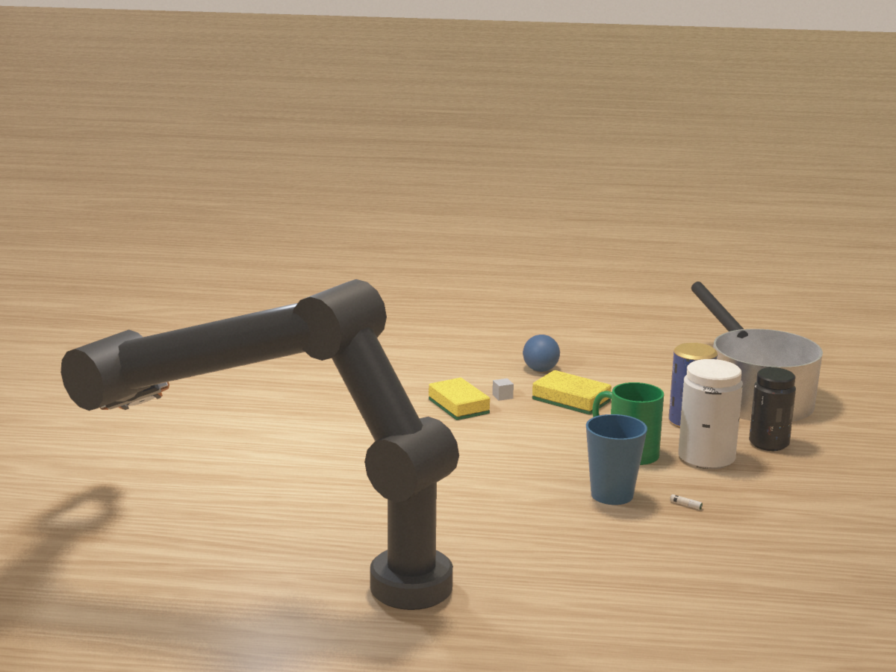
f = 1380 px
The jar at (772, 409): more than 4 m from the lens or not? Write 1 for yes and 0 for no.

0

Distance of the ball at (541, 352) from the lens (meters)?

2.3

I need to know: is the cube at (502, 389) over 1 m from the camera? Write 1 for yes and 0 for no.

1

